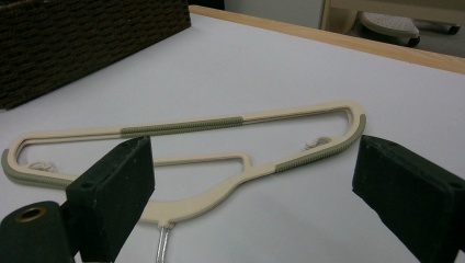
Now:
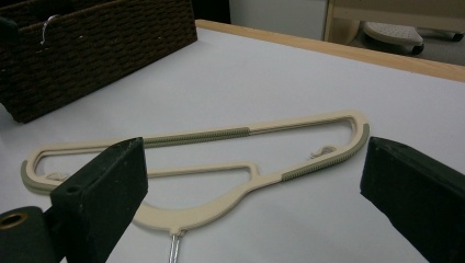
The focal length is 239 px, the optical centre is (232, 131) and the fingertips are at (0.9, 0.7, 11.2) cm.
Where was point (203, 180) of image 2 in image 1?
[194, 170]
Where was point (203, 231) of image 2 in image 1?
[193, 224]
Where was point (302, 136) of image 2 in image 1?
[297, 126]
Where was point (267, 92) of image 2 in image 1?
[261, 81]
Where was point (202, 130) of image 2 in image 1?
[194, 119]
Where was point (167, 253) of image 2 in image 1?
[155, 246]
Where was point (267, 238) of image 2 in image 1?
[258, 231]
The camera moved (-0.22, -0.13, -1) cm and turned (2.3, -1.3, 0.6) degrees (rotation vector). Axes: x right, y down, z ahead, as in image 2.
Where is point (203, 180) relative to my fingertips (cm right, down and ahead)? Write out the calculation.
In image 1: (194, 170)
Lens distortion: small
Corrected for the turn = (194, 170) rotated by (-2.3, 1.3, -0.6) degrees = (200, 180)
Shift in x = 200 - 203 = -3 px, too small to triangulate
Depth by eye ≈ 24.9 cm
Right of the camera = (x - centre x) × depth / focal length = (203 - 232) × 24.9 / 239 = -3.0 cm
Down from the camera = (y - centre y) × depth / focal length = (180 - 131) × 24.9 / 239 = 5.1 cm
From the fingertips = (right, down, depth) - fingertips = (-3.0, 5.1, 24.9) - (0.9, 0.7, 11.2) = (-3.9, 4.4, 13.7) cm
Would closing now pinch that exact spot? no
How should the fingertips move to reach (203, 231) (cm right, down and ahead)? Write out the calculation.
In image 1: (193, 224)
Lens distortion: small
Corrected for the turn = (193, 224) rotated by (-2.3, 1.3, -0.6) degrees = (199, 235)
Shift in x = 199 - 203 = -4 px, too small to triangulate
Depth by eye ≈ 20.7 cm
Right of the camera = (x - centre x) × depth / focal length = (203 - 232) × 20.7 / 239 = -2.5 cm
Down from the camera = (y - centre y) × depth / focal length = (231 - 131) × 20.7 / 239 = 8.7 cm
From the fingertips = (right, down, depth) - fingertips = (-2.5, 8.7, 20.7) - (0.9, 0.7, 11.2) = (-3.4, 8.0, 9.5) cm
Would closing now pinch that exact spot? no
